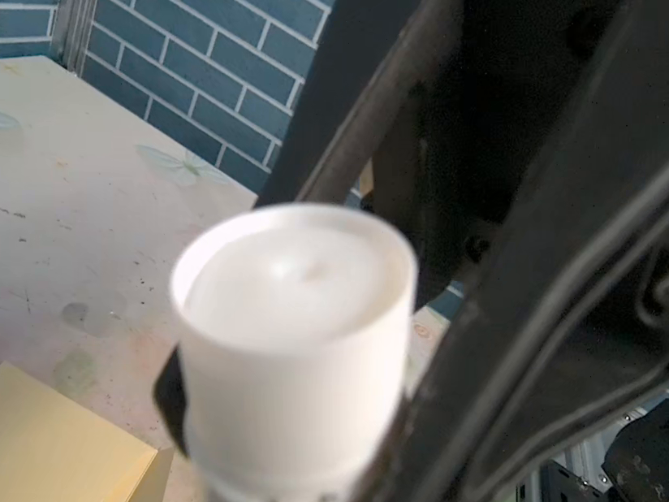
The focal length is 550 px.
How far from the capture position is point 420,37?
0.286 ft

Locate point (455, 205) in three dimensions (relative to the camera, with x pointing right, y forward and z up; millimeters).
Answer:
(25, 116, 8)

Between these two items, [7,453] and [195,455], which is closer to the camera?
[195,455]

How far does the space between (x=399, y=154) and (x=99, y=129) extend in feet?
2.001

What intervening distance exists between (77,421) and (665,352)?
33.0cm

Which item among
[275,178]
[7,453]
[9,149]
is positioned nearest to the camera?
[275,178]

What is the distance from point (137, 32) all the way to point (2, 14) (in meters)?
0.161

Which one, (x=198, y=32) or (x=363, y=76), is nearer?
(x=363, y=76)

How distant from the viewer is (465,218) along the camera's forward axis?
120 millimetres

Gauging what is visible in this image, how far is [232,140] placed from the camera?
74.5 cm

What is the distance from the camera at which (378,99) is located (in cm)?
8.3

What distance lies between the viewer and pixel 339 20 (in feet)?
0.300

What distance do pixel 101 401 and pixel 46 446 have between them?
4.6cm

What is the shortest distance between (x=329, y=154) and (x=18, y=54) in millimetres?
777

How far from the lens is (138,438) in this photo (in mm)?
340

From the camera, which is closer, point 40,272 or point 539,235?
point 539,235

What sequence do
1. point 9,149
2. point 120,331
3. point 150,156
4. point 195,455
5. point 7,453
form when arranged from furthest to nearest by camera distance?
point 150,156 > point 9,149 > point 120,331 > point 7,453 > point 195,455

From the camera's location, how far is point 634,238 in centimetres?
6.4

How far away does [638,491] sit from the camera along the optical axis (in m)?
0.378

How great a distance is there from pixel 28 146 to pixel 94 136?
0.089 meters

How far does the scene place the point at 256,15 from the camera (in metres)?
0.682

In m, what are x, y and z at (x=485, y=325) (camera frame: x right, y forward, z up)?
(0.016, 0.059, -0.008)

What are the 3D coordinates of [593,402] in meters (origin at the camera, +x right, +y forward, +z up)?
(0.038, 0.083, -0.021)
